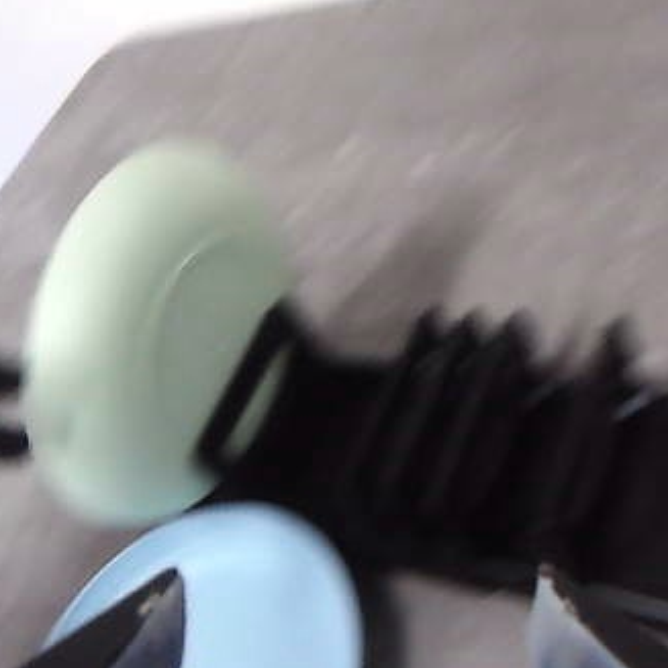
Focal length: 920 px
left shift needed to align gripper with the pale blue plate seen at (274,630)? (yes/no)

Yes.

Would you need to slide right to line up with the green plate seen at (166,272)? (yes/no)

No.

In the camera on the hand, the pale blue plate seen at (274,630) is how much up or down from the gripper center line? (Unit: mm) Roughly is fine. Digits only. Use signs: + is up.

-204

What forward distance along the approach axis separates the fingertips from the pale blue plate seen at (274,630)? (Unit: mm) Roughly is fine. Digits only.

288

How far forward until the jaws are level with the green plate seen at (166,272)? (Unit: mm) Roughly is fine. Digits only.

295

